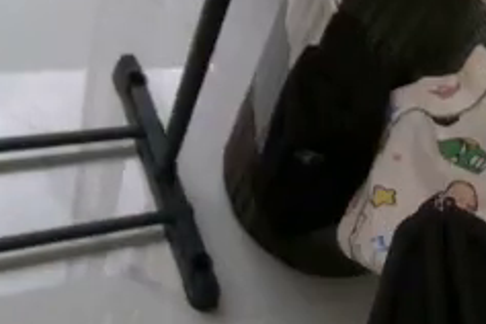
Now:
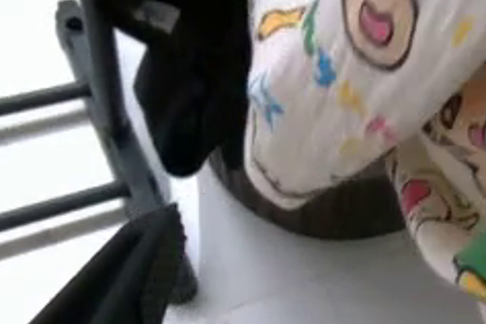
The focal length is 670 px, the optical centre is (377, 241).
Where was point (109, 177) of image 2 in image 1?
[153, 205]
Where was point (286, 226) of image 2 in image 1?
[282, 259]
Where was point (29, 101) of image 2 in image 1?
[97, 137]
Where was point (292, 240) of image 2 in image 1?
[286, 272]
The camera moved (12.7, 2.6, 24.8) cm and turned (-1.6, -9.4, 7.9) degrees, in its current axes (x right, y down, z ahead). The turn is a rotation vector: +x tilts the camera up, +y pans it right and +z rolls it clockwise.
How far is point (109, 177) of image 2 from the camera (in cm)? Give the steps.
Same point in image 1: (153, 205)
Lens distortion: small
Without the rotation = (153, 205) rotated by (1.6, 9.4, -7.9) degrees = (265, 211)
Shift in x = 265 - 109 = 156 px
Pixels from centre = 265 - 377 = -112 px
Depth = (focal length · move right - pixels from centre · move ahead) / shift = (670 · 12.7 - (-112) · 24.8) / 156 = (8509 - (-2777.6)) / 156 = 11286.6 / 156 = 72.4 cm
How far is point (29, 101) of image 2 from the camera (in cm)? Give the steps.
Same point in image 1: (97, 137)
Lens distortion: small
Without the rotation = (97, 137) rotated by (1.6, 9.4, -7.9) degrees = (206, 154)
Shift in x = 206 - 29 = 177 px
Pixels from centre = 206 - 377 = -171 px
Depth = (focal length · move right - pixels from centre · move ahead) / shift = (670 · 12.7 - (-171) · 24.8) / 177 = (8509 - (-4240.8)) / 177 = 12749.8 / 177 = 72.0 cm
